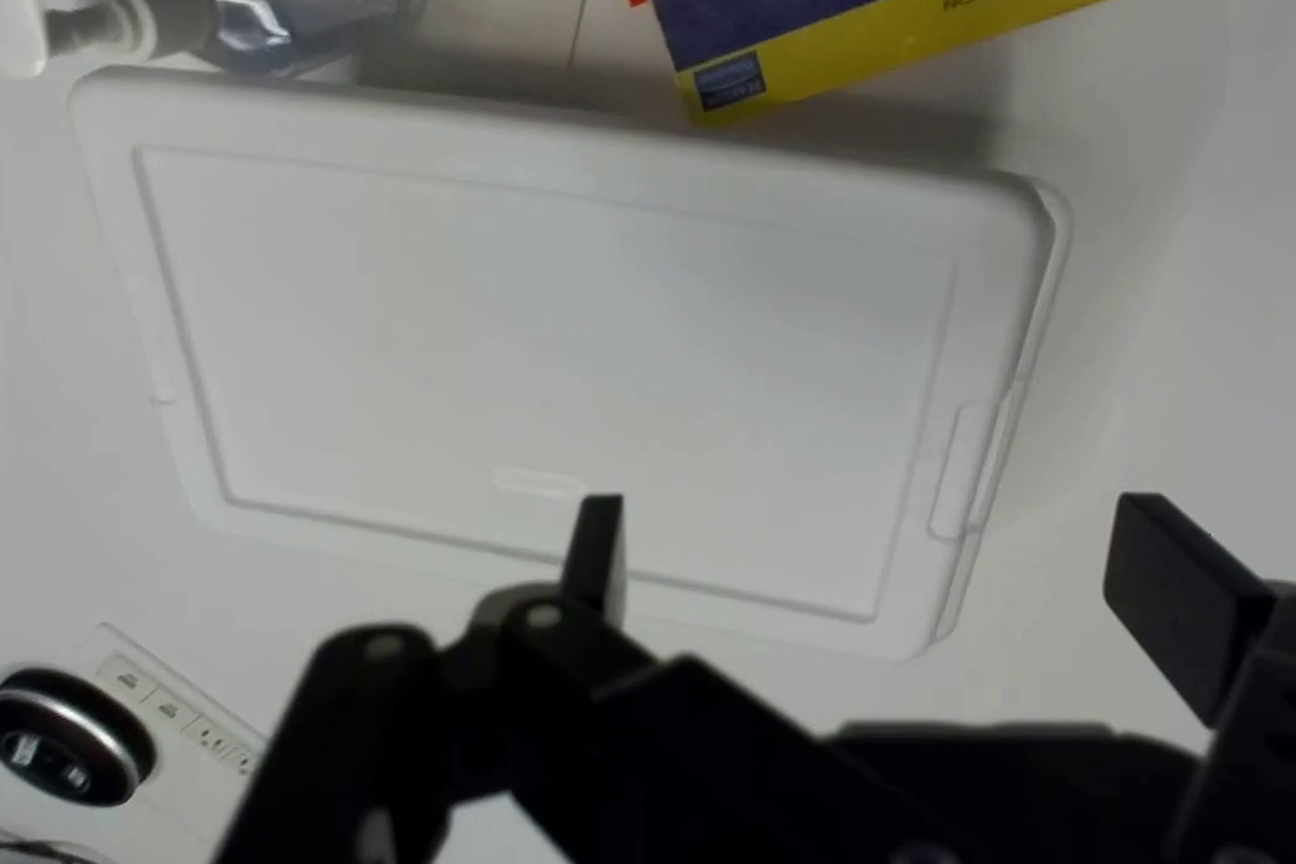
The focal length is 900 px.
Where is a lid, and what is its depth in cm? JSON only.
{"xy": [500, 310], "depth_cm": 31.7}
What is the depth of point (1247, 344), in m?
0.379
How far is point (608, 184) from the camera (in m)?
0.286
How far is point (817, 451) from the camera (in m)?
0.324
